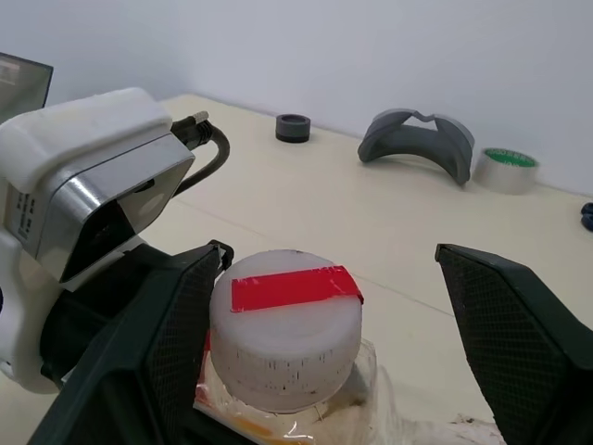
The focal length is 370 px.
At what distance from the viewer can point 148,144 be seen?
10.7 cm

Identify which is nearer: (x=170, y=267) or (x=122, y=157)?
(x=170, y=267)

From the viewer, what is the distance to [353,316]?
9.5 cm

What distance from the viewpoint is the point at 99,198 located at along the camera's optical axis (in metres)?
0.09

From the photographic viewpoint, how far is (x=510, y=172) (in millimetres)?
532

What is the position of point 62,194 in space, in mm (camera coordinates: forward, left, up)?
(89, 56, 7)

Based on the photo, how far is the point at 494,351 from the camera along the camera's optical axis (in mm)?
74

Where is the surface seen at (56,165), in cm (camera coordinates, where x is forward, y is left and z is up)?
(8.9, 5.8, 1.4)

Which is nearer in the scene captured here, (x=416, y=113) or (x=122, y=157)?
(x=122, y=157)

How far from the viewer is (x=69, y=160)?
91mm

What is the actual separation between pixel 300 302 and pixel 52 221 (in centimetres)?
6.7

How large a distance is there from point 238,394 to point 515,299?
0.221ft

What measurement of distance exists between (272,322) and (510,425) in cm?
5.3

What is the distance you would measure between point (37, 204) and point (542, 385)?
0.12 metres

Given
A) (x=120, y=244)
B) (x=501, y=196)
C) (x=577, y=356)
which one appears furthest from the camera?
(x=501, y=196)

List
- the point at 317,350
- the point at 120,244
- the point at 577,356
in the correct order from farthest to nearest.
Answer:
the point at 120,244 > the point at 317,350 > the point at 577,356

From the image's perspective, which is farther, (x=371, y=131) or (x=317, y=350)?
(x=371, y=131)

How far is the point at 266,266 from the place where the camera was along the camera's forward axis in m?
0.10

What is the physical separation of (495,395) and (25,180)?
11.5 cm

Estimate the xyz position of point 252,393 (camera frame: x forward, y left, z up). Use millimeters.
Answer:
(90, 10, -42)

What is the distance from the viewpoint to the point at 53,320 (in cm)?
12.6

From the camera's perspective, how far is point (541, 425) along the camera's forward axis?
62mm

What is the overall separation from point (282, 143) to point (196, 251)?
1.908 ft
